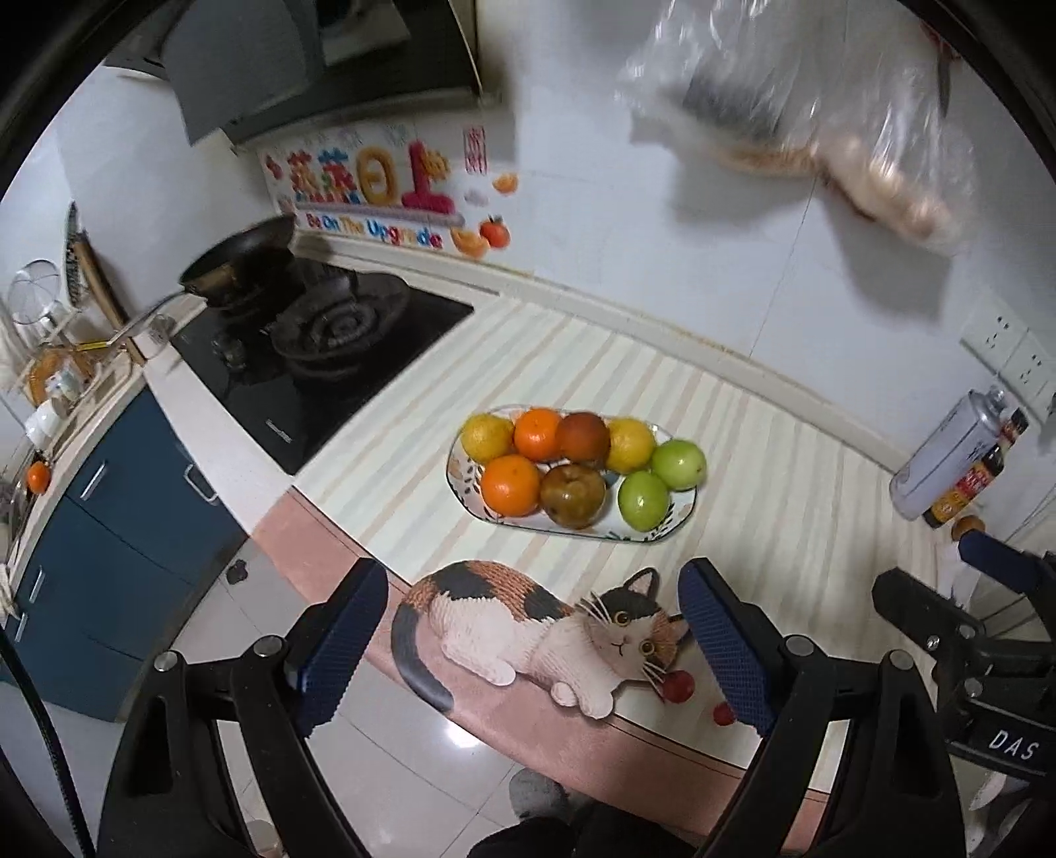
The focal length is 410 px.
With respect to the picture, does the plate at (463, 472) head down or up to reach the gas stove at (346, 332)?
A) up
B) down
A
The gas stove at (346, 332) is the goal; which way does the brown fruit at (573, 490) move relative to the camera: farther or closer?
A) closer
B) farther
B
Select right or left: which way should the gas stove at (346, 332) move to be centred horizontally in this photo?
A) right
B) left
A
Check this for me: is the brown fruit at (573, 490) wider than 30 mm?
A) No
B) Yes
B
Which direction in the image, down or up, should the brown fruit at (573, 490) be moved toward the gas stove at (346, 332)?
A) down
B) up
B
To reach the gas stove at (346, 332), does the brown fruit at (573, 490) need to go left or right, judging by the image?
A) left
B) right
A
